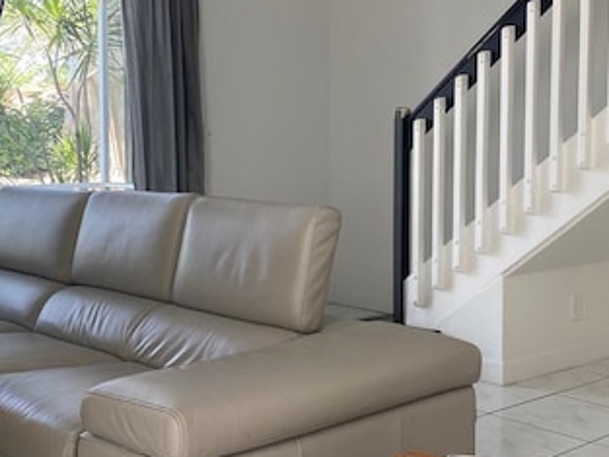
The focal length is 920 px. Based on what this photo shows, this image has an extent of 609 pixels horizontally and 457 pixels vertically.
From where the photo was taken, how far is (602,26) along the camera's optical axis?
14.4ft

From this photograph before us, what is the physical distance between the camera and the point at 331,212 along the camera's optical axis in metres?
2.73

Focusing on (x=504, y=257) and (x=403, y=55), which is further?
(x=403, y=55)

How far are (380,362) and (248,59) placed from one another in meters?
3.42

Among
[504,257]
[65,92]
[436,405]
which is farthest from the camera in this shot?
[65,92]

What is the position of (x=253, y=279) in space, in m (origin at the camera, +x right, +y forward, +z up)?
(-0.15, 2.80, -0.15)

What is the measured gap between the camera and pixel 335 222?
2712 mm

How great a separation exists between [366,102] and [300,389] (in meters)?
3.74

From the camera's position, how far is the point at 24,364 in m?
2.95

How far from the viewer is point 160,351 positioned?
293cm

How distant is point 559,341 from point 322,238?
215cm

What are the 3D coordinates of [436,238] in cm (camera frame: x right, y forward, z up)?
(61, 426, -4)

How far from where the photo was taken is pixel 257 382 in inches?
87.0

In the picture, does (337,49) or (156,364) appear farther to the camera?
(337,49)

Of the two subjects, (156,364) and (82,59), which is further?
(82,59)

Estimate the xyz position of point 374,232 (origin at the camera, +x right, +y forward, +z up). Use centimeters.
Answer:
(44, 575, -2)

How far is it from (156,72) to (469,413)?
296 centimetres

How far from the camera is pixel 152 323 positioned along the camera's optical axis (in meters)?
3.03

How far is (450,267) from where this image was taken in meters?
4.25

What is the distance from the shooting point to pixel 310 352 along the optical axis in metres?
2.44

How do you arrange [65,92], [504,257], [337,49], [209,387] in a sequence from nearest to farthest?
[209,387]
[504,257]
[65,92]
[337,49]

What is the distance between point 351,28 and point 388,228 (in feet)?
4.24

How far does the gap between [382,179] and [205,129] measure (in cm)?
115
